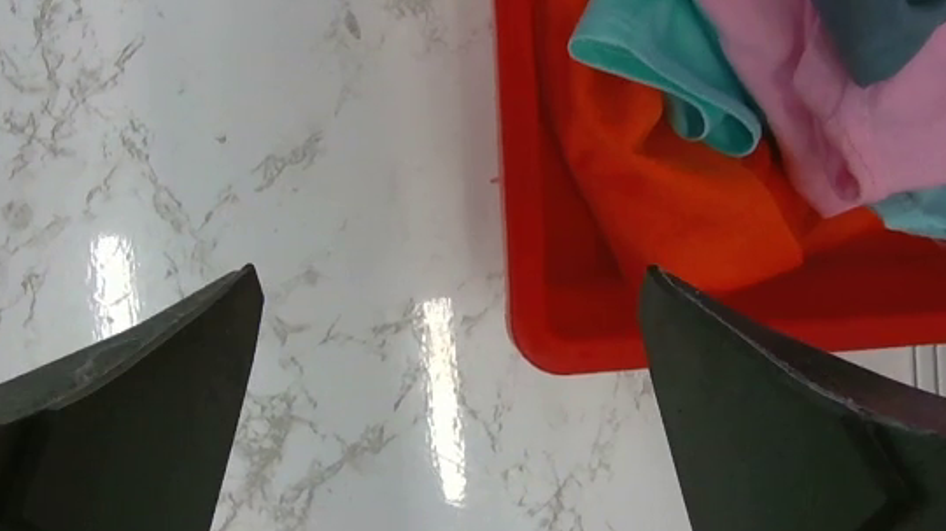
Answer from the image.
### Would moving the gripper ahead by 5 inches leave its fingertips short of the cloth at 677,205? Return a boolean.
False

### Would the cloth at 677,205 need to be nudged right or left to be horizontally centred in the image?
Left.

